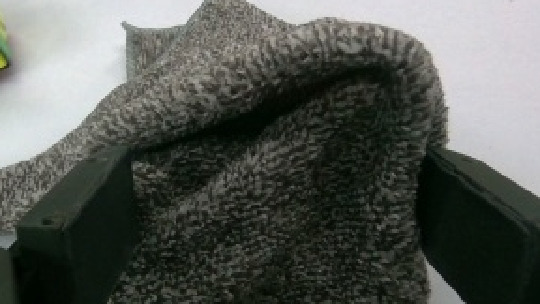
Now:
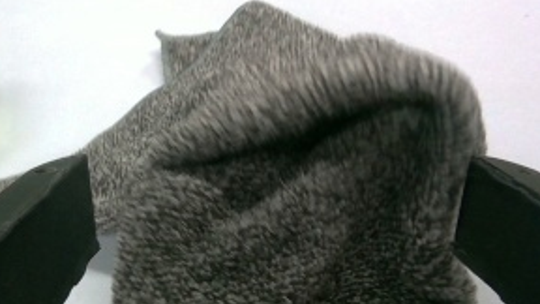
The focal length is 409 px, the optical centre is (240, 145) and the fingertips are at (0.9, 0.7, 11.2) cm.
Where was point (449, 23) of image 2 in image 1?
[426, 9]
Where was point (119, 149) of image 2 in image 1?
[68, 143]
